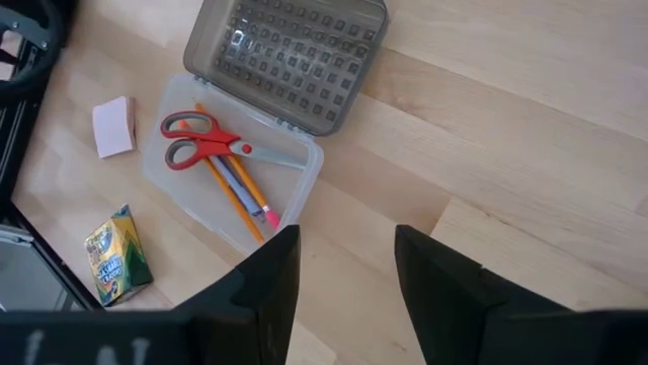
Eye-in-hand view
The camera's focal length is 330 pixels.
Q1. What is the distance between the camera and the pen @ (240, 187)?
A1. 36.3 cm.

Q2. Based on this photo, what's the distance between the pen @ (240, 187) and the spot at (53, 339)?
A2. 33.4 cm.

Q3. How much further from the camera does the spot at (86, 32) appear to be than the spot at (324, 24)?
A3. 18.2 cm.

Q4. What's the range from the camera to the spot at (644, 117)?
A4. 23.0 cm.

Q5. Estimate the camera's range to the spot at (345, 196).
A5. 32.1 cm.

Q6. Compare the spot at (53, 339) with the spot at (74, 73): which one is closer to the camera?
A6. The spot at (53, 339).

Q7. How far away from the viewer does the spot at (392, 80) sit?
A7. 30.6 cm.

